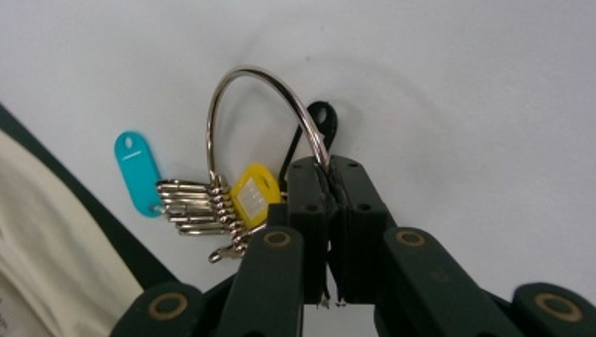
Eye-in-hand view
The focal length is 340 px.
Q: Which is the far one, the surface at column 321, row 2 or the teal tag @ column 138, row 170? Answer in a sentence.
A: The teal tag @ column 138, row 170 is further.
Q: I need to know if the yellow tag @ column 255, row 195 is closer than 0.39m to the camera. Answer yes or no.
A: yes
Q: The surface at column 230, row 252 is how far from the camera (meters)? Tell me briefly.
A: 0.176m or so.
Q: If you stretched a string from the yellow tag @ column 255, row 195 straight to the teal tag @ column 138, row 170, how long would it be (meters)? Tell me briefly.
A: 0.072m
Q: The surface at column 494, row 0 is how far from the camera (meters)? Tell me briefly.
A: 0.124m from the camera.
